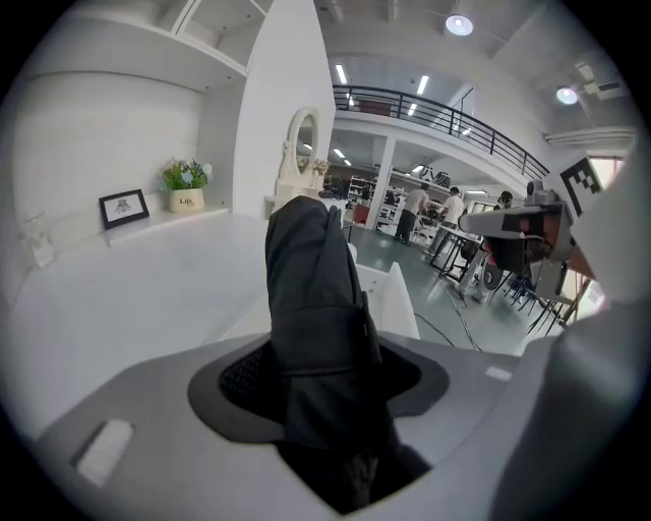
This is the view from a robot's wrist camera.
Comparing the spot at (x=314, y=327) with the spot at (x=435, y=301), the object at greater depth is the spot at (x=435, y=301).
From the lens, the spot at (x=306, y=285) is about 10.0 centimetres away.
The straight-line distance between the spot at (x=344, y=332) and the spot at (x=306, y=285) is 3.9 centimetres.
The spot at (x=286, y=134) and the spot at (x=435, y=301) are 222.4 centimetres apart.
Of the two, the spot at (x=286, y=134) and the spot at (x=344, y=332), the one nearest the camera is the spot at (x=344, y=332).
